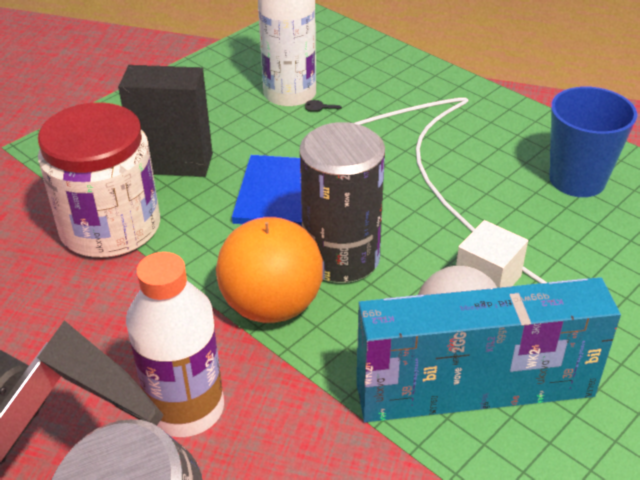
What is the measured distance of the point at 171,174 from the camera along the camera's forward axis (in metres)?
0.855

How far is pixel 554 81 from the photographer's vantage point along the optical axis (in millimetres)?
2185

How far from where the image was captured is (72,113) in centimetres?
74.7

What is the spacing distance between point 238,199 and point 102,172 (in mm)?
145

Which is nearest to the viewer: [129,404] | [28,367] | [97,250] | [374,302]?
[129,404]

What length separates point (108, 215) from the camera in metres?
0.736

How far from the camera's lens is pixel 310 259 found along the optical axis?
67.8cm

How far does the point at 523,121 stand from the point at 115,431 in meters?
0.579

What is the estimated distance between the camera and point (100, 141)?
71.7 centimetres

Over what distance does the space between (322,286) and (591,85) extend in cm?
162.6

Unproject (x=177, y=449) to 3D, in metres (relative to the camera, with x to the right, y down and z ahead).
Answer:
(-0.077, 0.113, 0.481)

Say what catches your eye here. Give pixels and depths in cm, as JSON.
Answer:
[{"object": "cup", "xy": [583, 149], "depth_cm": 78.2}, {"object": "cube", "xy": [494, 253], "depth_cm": 71.2}]

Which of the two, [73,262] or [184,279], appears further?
[73,262]

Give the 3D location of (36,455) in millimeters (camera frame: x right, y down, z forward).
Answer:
(-199, 151, 624)

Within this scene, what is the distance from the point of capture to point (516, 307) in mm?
600

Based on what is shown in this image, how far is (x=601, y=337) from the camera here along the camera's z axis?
609 mm

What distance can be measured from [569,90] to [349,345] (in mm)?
323

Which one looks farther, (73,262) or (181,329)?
(73,262)
